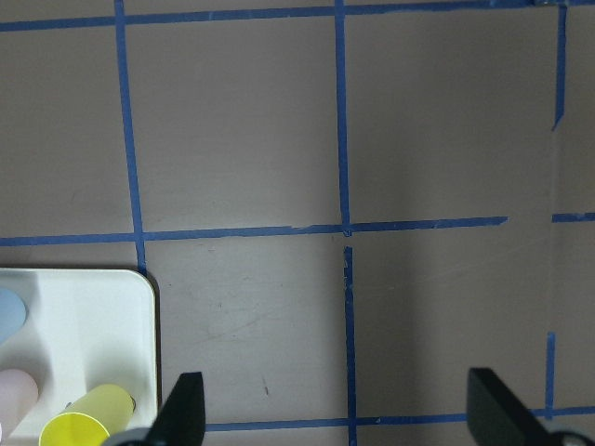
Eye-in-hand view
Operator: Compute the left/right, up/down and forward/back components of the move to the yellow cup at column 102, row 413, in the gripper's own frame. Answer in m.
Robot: You'd move 0.223 meters to the left, 0.175 meters down and 0.275 meters forward.
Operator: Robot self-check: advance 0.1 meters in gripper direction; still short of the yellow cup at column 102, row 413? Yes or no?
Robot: Yes.
